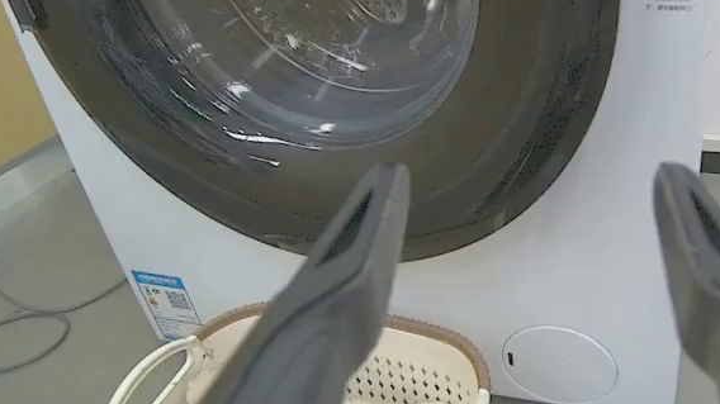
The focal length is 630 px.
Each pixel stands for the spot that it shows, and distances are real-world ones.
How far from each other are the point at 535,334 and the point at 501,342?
40 millimetres

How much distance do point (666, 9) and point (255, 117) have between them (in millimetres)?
377

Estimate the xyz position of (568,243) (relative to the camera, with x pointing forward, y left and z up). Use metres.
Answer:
(0.516, -0.177, -0.038)

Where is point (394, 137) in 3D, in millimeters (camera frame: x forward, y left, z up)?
(535, -30, 55)

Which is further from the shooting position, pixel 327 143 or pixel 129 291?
pixel 129 291

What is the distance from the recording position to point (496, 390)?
2.197 feet

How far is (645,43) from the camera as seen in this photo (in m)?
0.389

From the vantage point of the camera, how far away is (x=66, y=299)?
1051mm

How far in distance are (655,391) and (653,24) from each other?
0.380 meters

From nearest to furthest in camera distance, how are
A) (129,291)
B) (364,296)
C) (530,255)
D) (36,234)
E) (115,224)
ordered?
(364,296)
(530,255)
(115,224)
(129,291)
(36,234)

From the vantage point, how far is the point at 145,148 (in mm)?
615

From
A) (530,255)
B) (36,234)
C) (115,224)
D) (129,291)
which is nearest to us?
(530,255)

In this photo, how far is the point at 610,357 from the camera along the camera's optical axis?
22.59 inches

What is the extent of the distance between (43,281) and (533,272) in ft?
2.742

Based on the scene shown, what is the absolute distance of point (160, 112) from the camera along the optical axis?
1.959 ft

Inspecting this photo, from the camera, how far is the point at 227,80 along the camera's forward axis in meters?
0.608

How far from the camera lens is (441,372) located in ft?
2.012

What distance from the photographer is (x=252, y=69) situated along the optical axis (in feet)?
2.016

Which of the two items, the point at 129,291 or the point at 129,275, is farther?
the point at 129,291

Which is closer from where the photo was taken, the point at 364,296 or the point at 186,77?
the point at 364,296

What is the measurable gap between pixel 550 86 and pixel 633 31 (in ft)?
0.227

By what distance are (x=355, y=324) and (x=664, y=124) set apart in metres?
0.399

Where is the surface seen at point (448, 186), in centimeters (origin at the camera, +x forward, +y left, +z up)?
(49.9, -7.0, 1.2)
